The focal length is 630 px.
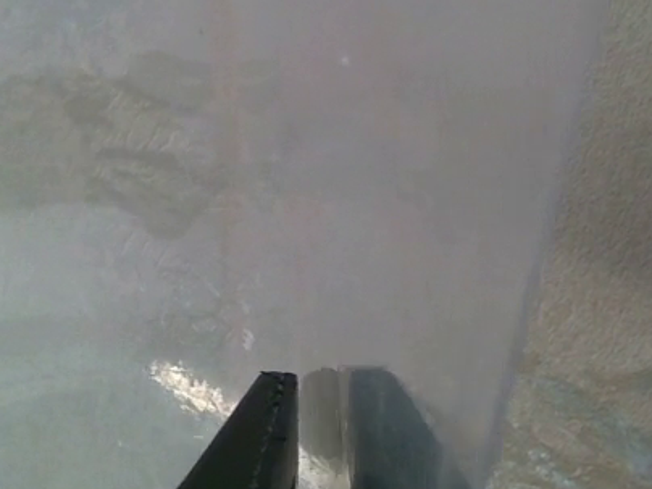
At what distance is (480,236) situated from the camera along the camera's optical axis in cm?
13.2

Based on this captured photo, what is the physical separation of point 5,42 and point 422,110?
0.511 ft

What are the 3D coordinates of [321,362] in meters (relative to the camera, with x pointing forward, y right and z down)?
(0.155, -0.001, 0.028)

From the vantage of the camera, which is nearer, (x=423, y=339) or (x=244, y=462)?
(x=244, y=462)

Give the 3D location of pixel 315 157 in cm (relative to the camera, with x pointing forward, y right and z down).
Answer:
(15.1, -0.3, -2.1)

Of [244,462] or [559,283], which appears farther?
[559,283]

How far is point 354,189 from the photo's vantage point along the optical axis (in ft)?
0.480

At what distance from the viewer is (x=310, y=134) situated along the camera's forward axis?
151mm

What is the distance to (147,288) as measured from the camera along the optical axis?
0.183m

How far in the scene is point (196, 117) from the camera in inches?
6.67

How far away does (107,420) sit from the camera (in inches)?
7.73

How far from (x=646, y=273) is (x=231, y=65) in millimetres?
108

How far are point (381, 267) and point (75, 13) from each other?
0.128m

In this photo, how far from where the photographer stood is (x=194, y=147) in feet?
0.558

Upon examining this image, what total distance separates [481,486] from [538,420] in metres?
0.020

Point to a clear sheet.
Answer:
[420,126]

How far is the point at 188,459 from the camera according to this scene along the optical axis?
7.09 inches

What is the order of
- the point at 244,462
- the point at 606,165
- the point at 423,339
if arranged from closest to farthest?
1. the point at 244,462
2. the point at 606,165
3. the point at 423,339
